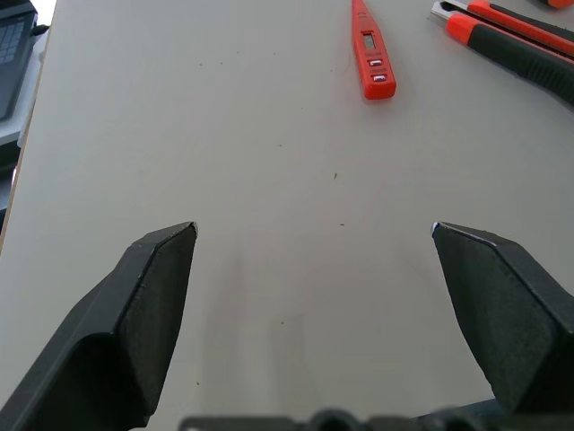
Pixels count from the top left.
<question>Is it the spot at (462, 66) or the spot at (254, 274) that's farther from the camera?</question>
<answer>The spot at (462, 66) sits farther back.</answer>
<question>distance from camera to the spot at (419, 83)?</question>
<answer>The camera is 19.5cm from the spot at (419, 83).</answer>
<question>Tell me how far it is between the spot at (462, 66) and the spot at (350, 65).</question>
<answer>Straight line: 6.3cm.</answer>
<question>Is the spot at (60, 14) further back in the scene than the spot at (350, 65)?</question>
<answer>yes</answer>
